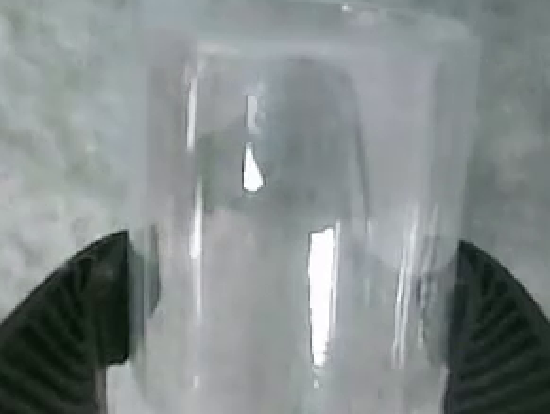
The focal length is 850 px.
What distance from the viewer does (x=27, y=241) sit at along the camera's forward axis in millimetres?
136

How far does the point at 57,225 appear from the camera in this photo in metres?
0.13

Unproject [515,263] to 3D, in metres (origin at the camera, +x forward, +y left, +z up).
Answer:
(0.135, -0.038, -0.009)

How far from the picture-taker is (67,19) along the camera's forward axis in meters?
0.12

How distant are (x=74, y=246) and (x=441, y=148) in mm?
59

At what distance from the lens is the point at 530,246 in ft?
0.44

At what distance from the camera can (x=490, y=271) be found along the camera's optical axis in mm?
123

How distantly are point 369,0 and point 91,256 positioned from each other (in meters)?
0.06

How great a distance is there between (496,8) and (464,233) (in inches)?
1.35

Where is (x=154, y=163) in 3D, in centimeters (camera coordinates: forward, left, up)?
(12.8, 1.8, 0.7)

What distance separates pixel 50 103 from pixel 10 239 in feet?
0.08

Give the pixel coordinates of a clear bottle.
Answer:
(307,186)

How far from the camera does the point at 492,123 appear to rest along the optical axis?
0.414 feet

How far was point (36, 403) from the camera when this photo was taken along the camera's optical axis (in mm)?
99

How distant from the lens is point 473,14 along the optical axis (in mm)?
120
